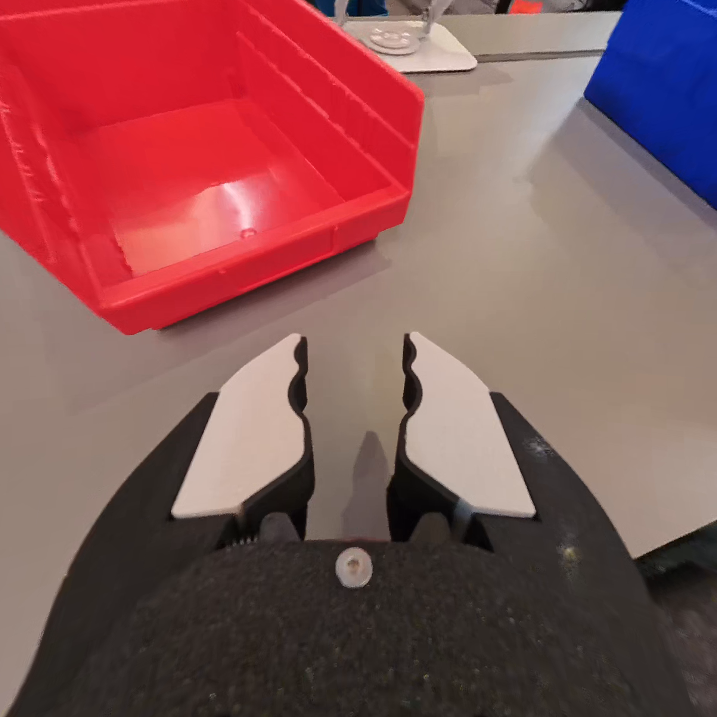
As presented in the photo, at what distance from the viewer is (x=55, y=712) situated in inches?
1.44

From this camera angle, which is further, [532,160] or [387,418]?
[532,160]

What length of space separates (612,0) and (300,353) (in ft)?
12.156

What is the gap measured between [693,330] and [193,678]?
0.357 metres

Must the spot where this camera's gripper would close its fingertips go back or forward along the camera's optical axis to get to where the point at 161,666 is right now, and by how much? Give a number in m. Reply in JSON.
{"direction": "back", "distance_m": 0.104}

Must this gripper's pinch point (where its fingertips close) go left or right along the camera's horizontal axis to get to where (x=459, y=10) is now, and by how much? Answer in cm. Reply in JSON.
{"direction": "right", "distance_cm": 83.2}

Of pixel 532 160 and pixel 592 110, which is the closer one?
pixel 532 160

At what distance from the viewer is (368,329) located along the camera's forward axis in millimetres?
220

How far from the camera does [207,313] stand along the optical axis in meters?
0.216

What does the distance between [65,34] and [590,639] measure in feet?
1.516

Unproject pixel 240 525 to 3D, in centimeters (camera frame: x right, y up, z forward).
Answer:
(-2.4, -3.5, 6.2)

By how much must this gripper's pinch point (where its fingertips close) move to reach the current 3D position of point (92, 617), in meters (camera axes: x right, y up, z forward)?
(-0.040, -0.050, -0.096)

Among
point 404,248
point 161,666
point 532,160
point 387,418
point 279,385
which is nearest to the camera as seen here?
point 161,666

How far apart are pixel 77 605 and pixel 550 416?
22.8 cm

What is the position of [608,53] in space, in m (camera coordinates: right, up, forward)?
(0.308, 0.376, 0.371)

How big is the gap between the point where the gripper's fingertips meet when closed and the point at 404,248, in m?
0.150

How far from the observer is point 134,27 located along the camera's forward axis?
0.267m

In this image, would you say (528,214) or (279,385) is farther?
(528,214)

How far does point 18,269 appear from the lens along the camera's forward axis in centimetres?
22.2

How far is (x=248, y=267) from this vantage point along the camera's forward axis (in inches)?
7.14

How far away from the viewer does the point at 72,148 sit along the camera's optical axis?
26.6 centimetres

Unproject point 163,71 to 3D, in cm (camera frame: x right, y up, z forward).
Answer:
(-19.2, 28.3, 29.6)

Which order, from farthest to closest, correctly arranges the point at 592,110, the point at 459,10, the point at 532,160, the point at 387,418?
the point at 459,10, the point at 592,110, the point at 532,160, the point at 387,418

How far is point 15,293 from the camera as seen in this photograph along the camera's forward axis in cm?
21.2

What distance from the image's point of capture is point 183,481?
67 millimetres

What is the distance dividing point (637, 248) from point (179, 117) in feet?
1.560
